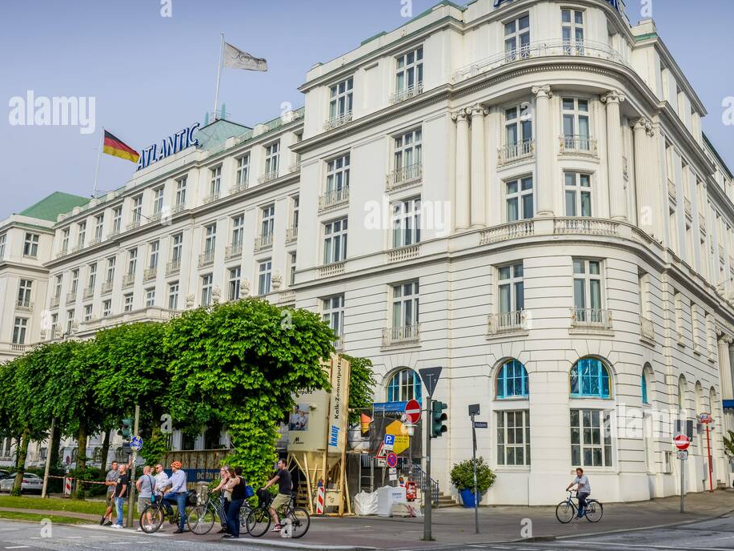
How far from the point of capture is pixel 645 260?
38.4 metres

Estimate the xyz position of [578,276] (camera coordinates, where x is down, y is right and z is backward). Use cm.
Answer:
(6, 956, -3570)

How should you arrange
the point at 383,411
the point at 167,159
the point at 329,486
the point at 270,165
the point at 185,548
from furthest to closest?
the point at 167,159, the point at 270,165, the point at 383,411, the point at 329,486, the point at 185,548

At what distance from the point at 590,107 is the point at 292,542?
26.9 m

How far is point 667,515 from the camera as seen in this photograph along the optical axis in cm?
2890

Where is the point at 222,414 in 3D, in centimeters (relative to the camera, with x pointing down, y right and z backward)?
(491, -508, -2871)

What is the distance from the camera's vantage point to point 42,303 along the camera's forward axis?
263ft

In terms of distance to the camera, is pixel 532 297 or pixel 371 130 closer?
pixel 532 297

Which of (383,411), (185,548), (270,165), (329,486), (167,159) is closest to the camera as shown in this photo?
(185,548)

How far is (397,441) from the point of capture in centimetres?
2687

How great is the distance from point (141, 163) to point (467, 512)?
49.7 metres

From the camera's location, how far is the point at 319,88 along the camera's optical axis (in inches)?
1948

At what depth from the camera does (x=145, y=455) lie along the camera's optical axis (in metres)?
34.2

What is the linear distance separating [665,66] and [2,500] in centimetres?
4224

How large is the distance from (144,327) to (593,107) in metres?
23.5

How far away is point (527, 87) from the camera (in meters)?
37.7

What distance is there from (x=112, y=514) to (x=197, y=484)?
5.26 m

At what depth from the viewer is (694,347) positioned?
46.0 meters

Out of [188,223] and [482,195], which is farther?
[188,223]

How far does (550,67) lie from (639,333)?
13.2 meters

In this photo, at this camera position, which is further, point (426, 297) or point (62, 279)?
point (62, 279)

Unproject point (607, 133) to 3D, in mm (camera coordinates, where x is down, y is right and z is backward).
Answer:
(-6885, 11638, -38000)

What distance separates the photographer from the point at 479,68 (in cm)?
4042
